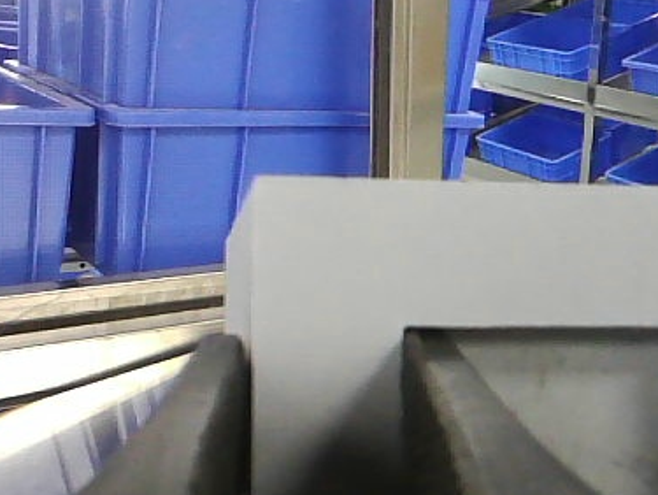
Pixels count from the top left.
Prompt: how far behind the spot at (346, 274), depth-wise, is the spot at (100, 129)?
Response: ~69.6 centimetres.

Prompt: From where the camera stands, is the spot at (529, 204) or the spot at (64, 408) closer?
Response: The spot at (529, 204).

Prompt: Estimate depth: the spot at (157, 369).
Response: ~76.2 centimetres.

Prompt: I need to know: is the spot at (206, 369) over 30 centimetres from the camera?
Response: No.

